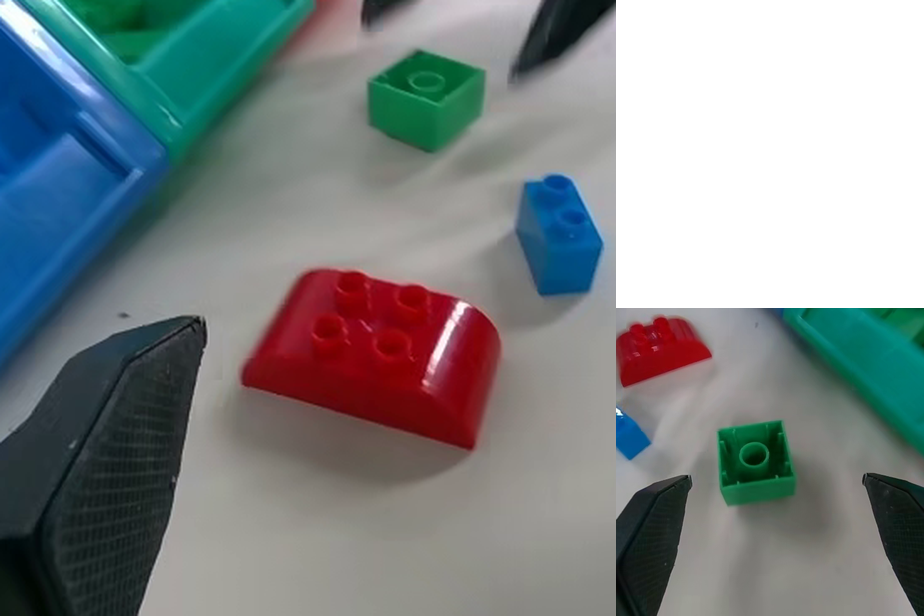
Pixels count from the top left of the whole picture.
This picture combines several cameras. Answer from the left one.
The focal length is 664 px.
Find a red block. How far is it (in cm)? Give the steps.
Position in the image: (375, 353)
Edge pixels: (274, 319), (491, 381)
Span in pixels = √((491 − 274)² + (381 − 319)²) = 226 px
Actual span ≈ 5.6 cm
Depth = focal length × actual span ÷ span in pixels = 664 × 5.6 ÷ 226 = 16.5 cm
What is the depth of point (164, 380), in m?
0.08
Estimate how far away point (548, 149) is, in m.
0.23
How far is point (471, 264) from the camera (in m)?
0.19
